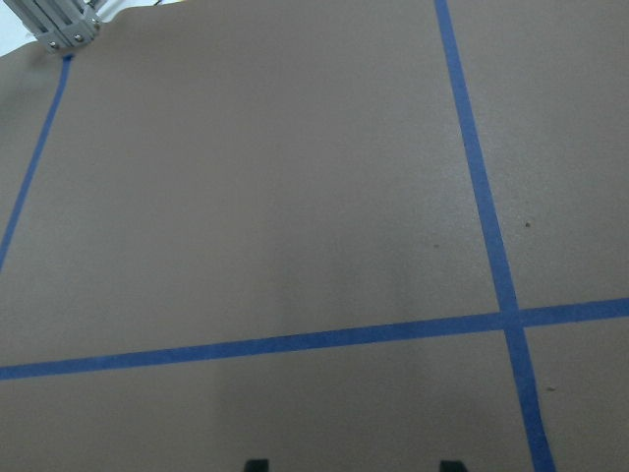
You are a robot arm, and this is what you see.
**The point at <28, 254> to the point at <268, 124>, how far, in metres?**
~0.234 meters

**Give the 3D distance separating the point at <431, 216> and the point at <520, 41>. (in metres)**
~0.162 meters

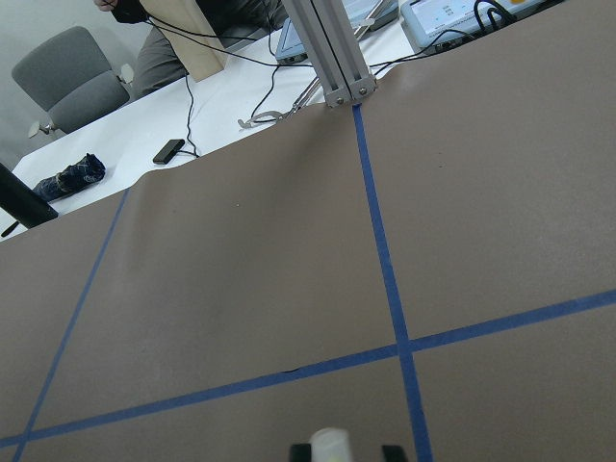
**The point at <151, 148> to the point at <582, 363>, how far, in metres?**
~0.997 meters

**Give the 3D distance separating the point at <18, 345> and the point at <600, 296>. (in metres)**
~0.639 meters

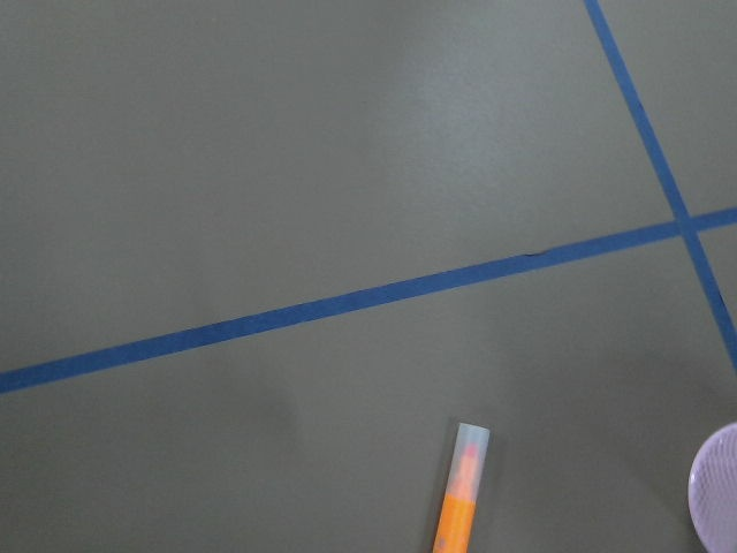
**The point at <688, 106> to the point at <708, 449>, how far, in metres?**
~0.211 meters

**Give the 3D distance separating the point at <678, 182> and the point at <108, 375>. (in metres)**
~0.342 meters

